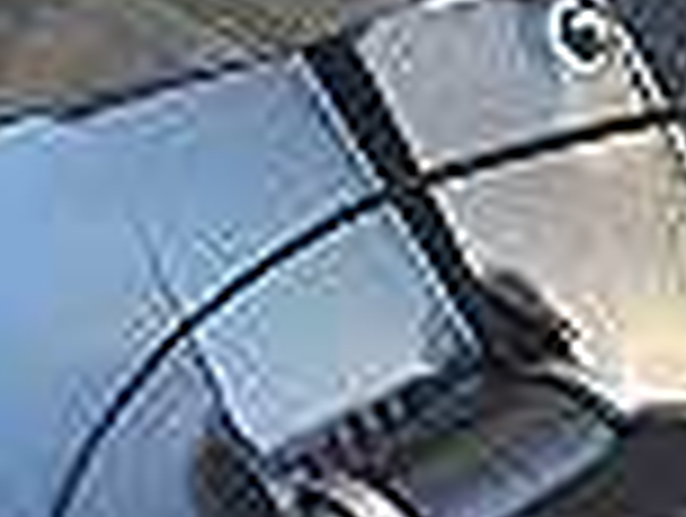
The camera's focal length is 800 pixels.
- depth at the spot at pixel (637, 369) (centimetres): 59.6
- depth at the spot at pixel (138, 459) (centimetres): 41.8
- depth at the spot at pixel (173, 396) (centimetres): 43.7
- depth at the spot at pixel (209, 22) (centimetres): 84.6
